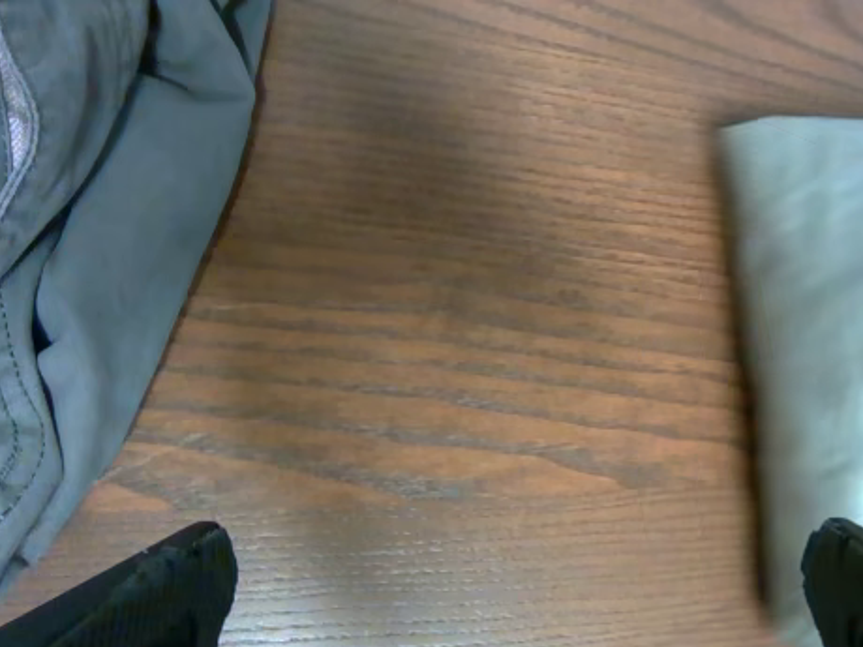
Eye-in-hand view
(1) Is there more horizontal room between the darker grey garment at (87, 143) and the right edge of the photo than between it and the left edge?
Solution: yes
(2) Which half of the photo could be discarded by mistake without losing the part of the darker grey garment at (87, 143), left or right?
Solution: right
